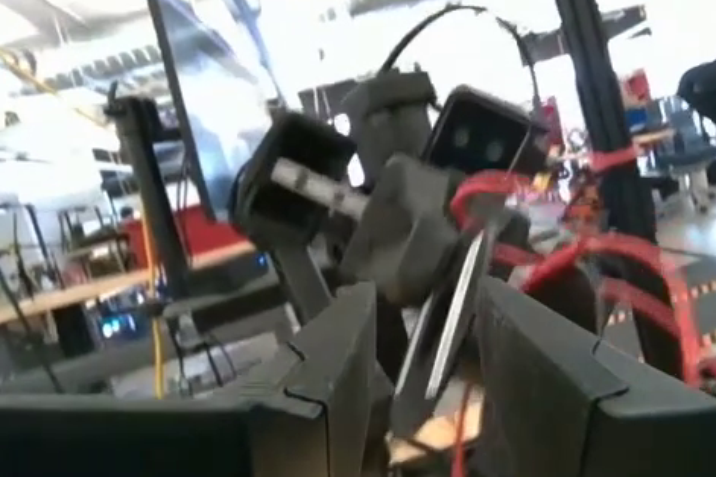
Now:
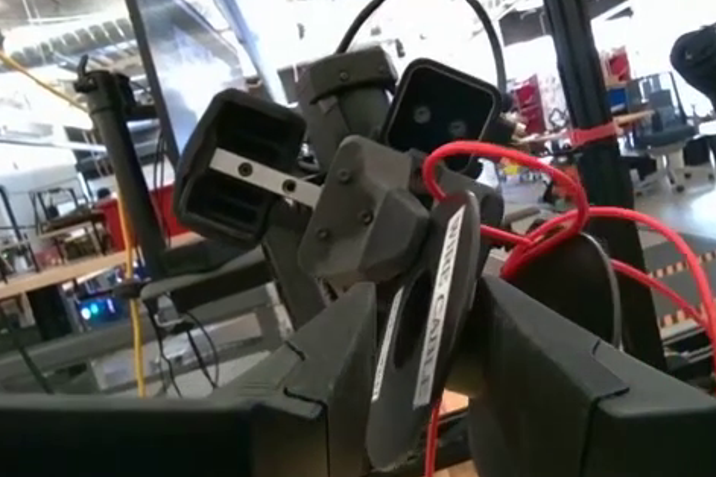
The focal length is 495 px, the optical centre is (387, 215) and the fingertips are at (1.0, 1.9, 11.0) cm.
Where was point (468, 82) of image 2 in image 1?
[504, 113]
